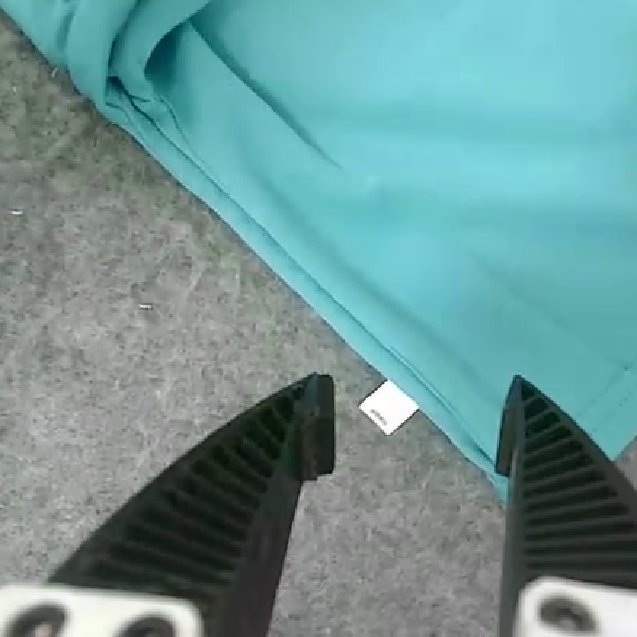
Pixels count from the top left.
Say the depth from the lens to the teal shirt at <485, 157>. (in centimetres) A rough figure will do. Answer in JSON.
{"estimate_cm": 21}
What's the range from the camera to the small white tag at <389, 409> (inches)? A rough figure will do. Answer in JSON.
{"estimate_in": 9}
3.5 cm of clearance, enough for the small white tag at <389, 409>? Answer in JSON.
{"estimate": true}
